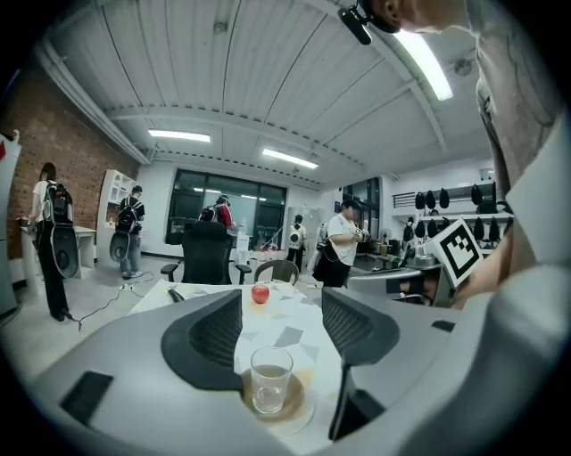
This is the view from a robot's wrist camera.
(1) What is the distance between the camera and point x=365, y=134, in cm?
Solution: 197 centimeters.
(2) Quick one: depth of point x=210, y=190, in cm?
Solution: 368 centimeters.
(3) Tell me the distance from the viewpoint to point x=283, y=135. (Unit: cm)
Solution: 219 centimeters.
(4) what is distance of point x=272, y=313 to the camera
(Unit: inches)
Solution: 18 inches.
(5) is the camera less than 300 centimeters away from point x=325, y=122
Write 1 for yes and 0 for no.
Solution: 1
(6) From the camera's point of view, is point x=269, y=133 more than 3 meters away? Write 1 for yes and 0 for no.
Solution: 0
